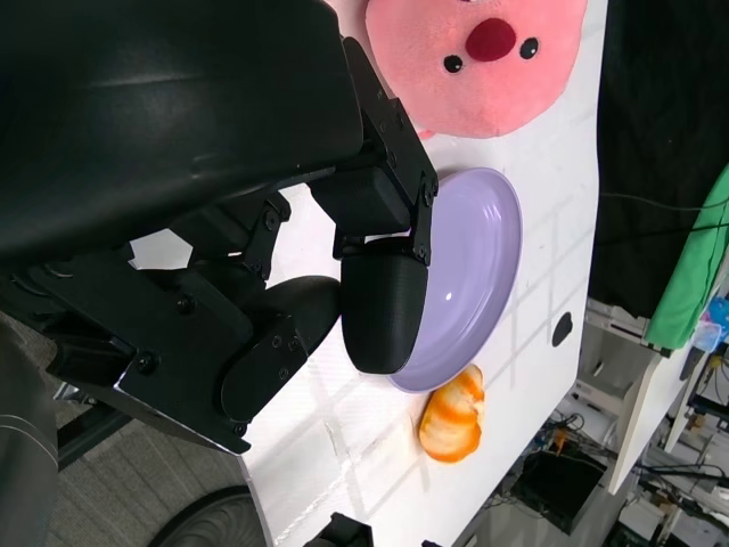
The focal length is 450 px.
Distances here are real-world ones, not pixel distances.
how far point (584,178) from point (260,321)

about 57.4 centimetres

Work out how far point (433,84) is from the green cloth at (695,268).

about 83.9 centimetres

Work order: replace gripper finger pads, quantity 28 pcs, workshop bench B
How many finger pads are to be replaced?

28 pcs

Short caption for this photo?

Robot gripper above a cluttered white table

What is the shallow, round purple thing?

A plate

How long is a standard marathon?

About 42.2 km

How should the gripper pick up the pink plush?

Grip it gently around its soft body, squeezing just enough to lift it.

